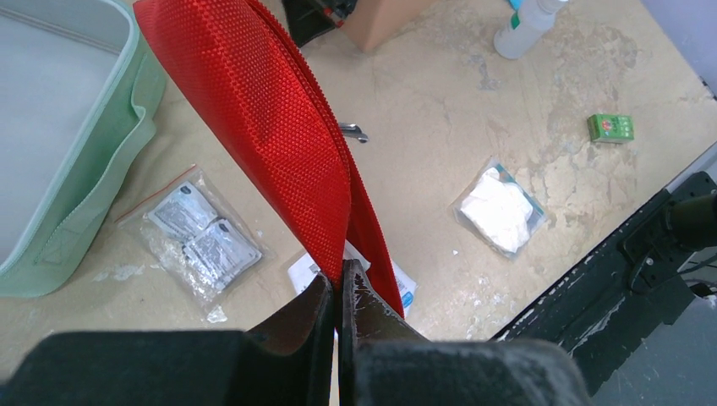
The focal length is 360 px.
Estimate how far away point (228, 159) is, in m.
0.372
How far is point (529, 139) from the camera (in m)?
0.466
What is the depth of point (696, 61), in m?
0.599
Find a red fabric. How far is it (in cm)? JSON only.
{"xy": [222, 46], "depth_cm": 8.4}
